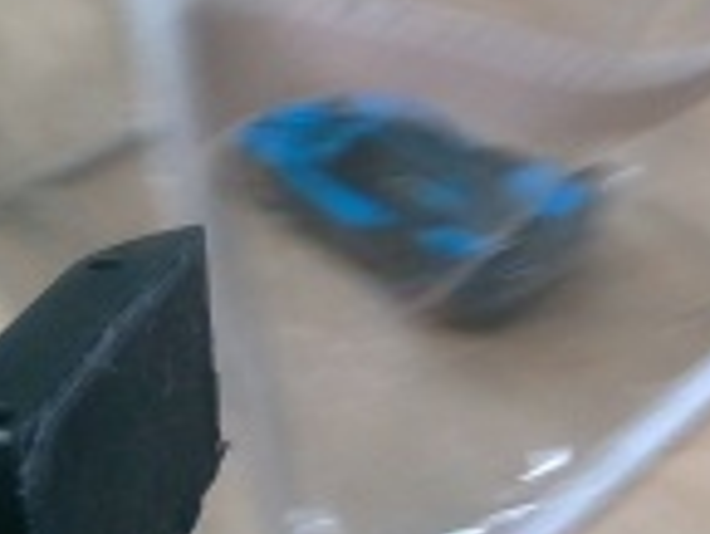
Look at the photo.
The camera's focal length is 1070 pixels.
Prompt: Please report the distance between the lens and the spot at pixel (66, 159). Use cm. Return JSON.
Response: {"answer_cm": 43.3}

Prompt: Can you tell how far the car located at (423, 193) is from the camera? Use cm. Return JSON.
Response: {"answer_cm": 39.6}

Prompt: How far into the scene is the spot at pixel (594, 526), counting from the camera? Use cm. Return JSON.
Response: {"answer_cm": 28.3}

